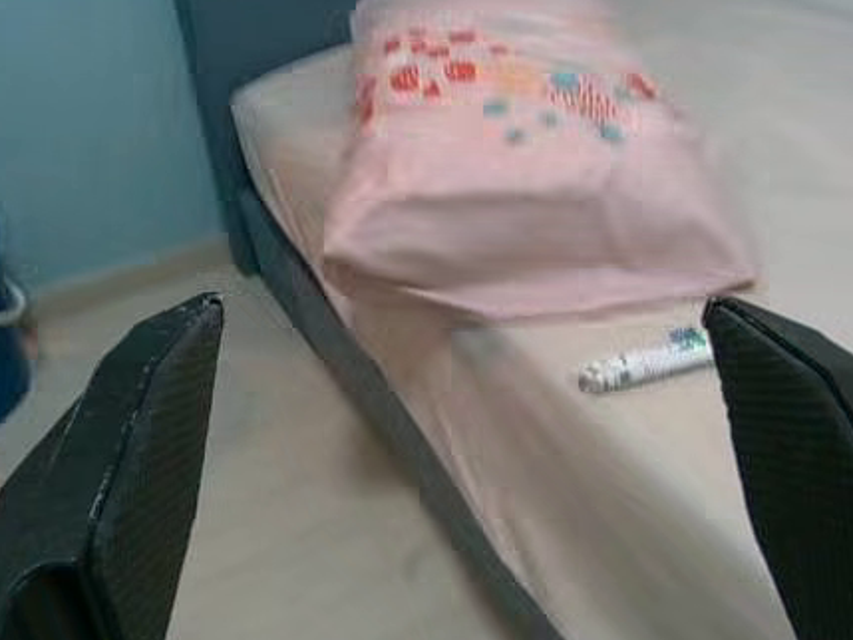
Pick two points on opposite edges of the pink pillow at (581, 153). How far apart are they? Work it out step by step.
True size: about 32.9 cm
Edges: (357, 131), (709, 166)
Apparent size = sqrt((709 - 357)^2 + (166 - 131)^2) = 354 px
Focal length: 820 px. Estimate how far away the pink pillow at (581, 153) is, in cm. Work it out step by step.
Distance = focal length * true size / apparent size = 820 * 32.9 / 354 = 76.2 cm
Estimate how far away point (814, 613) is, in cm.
8.5
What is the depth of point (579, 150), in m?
0.713
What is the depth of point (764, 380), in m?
0.097
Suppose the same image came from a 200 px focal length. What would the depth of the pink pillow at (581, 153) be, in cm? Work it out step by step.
Distance = focal length * true size / apparent size = 200 * 32.9 / 354 = 18.6 cm
